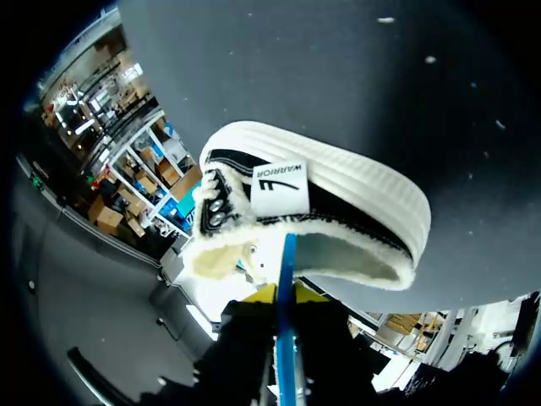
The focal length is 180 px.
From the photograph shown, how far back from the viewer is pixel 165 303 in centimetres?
325.9

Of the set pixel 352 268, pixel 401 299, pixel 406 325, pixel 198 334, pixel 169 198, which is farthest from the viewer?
pixel 198 334

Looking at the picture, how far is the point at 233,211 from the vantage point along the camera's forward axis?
11.8cm

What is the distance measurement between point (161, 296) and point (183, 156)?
135.72 inches

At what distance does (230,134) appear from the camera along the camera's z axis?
5.89 inches

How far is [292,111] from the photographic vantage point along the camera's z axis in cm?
10.9

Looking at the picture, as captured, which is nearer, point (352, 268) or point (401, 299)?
point (352, 268)

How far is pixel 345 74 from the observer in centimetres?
6.3

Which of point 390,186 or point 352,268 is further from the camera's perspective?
point 352,268

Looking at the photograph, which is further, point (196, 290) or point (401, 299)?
point (196, 290)

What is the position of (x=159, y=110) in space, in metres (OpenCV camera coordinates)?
(-1.702, -1.464, 1.685)

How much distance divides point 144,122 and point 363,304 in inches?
112.33

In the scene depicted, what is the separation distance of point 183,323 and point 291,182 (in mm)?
4460

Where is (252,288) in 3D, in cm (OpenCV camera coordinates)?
(-59.9, 144.2, 332.9)

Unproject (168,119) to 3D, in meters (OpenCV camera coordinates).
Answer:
(-0.302, -0.257, 0.349)

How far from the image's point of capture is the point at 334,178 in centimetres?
10.1

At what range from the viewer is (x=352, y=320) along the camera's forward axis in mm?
1144

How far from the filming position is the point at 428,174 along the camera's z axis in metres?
0.072

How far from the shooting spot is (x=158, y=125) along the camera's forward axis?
1.784 meters

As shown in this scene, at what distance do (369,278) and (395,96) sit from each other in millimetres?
115

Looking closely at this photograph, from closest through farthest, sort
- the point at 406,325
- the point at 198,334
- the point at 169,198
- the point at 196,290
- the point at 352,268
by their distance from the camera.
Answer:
the point at 352,268 < the point at 406,325 < the point at 169,198 < the point at 198,334 < the point at 196,290

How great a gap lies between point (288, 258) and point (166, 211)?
3.290 m

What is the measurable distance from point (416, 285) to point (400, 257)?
0.147m
